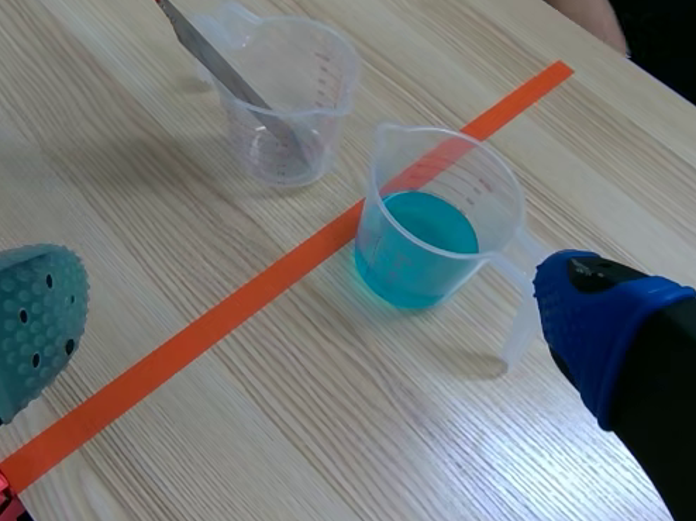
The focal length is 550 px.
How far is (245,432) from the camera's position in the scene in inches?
12.64

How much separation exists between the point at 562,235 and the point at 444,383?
0.519 ft

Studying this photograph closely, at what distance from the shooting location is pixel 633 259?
415 mm

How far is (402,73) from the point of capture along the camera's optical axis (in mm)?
484

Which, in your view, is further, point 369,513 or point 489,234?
point 489,234

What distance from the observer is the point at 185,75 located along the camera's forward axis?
452mm

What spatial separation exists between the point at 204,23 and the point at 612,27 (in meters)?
0.519

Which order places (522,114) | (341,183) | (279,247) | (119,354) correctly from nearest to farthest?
(119,354) → (279,247) → (341,183) → (522,114)

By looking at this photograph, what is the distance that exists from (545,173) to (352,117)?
0.165m

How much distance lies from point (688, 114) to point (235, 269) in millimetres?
442

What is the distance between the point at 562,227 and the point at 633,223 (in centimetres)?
6.3

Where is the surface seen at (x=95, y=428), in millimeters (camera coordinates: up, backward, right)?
(-95, -313, -143)

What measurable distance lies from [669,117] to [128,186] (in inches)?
18.72

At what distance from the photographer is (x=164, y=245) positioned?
1.229 ft

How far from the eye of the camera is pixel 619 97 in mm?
505

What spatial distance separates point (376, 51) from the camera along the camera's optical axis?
0.495 m

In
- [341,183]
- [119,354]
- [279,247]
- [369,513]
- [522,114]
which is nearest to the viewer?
[369,513]

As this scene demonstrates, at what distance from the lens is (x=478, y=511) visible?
31.4cm

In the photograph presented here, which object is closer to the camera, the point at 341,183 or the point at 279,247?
the point at 279,247

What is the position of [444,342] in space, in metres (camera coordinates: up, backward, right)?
(-0.054, -0.363, 0.064)

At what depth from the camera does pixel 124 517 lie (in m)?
0.293

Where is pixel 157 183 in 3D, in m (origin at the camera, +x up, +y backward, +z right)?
(0.055, -0.398, -0.136)

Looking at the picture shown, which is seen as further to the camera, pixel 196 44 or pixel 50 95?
pixel 50 95
